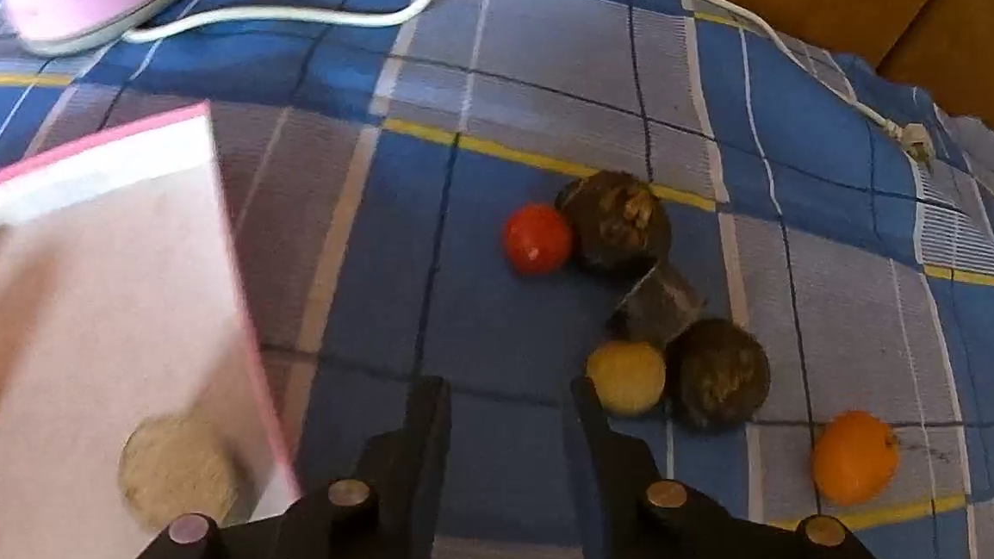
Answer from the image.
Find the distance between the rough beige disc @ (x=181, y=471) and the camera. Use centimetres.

~11.2 centimetres

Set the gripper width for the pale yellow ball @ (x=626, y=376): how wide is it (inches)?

~1.1 inches

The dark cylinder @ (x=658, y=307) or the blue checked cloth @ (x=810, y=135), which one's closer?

the dark cylinder

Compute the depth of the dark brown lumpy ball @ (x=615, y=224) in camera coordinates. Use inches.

~7.8 inches

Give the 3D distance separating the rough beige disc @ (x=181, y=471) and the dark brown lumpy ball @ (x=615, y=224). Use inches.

~6.6 inches

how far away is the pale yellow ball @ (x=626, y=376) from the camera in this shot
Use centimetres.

~17.1 centimetres

